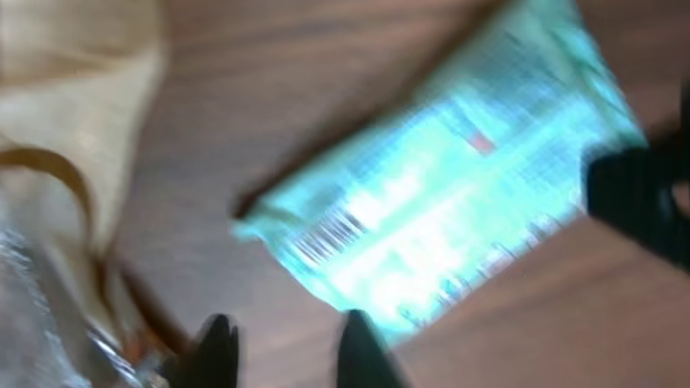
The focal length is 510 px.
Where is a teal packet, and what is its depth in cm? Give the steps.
Pixel: (395, 222)
Edge pixels: (313, 293), (599, 56)
Size in pixels = √((599 − 313)² + (293 − 56)²) = 371 px
Real size ≈ 12.2 cm
Depth = focal length × real size / size in pixels = 510 × 12.2 / 371 = 16.8 cm
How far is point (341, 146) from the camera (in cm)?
16.9
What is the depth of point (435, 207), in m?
0.171
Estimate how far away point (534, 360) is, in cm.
24.1
